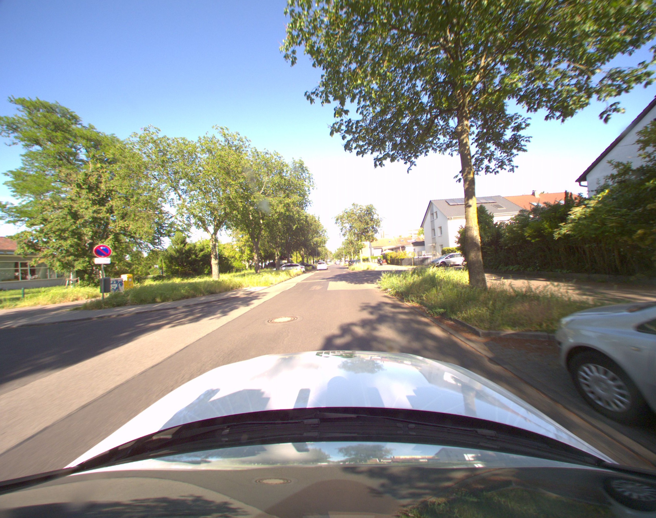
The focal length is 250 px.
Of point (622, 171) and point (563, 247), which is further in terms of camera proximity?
point (563, 247)

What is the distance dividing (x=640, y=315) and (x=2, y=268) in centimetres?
4971

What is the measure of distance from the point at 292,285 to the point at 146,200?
9.74 metres

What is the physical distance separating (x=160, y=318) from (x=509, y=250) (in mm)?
16395

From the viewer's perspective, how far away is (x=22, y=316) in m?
10.1

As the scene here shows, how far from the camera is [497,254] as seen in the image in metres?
14.2

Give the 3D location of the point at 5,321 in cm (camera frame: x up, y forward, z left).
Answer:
(-246, 963, 1282)

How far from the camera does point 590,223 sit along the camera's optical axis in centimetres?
818

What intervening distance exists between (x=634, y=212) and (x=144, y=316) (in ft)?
52.8

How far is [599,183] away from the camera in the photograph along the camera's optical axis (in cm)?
1022

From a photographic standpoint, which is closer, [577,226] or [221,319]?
[221,319]

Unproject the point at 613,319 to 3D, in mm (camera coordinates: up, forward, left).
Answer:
(-547, 2211, -2529)

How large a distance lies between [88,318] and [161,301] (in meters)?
2.95

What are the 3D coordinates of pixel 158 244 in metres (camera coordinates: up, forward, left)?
(2.03, 39.71, 28.25)

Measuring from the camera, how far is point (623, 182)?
27.9ft

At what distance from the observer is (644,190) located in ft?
24.5

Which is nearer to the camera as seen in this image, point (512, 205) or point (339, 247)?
point (512, 205)

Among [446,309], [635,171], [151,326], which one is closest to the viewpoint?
[446,309]

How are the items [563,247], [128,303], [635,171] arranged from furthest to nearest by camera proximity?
[128,303] > [563,247] > [635,171]

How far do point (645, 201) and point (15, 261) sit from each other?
176 ft

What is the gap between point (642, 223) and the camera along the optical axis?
7.87 meters

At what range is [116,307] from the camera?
10.8 metres

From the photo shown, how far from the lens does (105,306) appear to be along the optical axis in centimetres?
1064
